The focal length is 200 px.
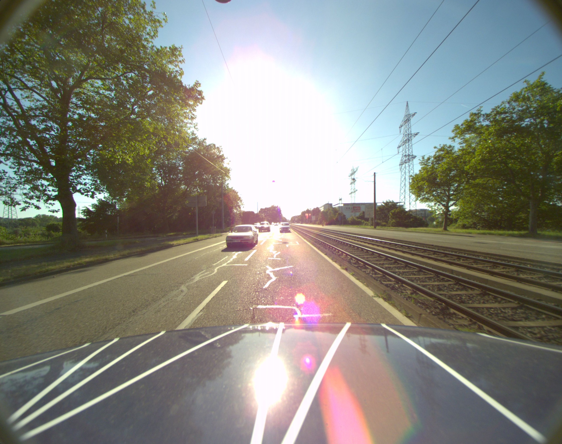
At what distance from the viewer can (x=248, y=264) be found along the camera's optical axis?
794cm

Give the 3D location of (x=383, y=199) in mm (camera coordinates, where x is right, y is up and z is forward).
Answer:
(33210, 8081, 64385)

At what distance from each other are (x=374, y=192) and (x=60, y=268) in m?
45.1

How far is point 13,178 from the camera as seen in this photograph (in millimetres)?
12995

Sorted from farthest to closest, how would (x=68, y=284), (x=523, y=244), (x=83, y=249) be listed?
(x=523, y=244) → (x=83, y=249) → (x=68, y=284)

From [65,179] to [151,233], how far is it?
73.8 ft

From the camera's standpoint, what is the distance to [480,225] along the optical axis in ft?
122

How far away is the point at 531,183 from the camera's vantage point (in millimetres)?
18102

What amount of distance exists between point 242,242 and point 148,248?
606 cm

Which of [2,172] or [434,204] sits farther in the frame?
[434,204]

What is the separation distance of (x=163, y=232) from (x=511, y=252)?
3886cm

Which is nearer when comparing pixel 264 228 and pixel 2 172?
pixel 2 172

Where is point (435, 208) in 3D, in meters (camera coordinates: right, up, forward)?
(22.94, 2.30, 29.58)

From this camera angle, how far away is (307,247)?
39.9 feet

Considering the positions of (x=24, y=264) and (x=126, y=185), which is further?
(x=126, y=185)

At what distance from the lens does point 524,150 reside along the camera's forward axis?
53.0 ft

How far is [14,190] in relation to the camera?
13.5m

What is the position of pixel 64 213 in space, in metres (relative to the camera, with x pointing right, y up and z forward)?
(-12.60, 0.60, 11.43)

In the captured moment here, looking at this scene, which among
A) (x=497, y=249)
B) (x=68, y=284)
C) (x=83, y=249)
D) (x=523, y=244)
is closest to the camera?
(x=68, y=284)

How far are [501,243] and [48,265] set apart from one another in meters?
25.8

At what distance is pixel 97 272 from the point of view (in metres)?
7.28

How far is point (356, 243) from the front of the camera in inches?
539

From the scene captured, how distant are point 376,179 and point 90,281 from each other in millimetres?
45285
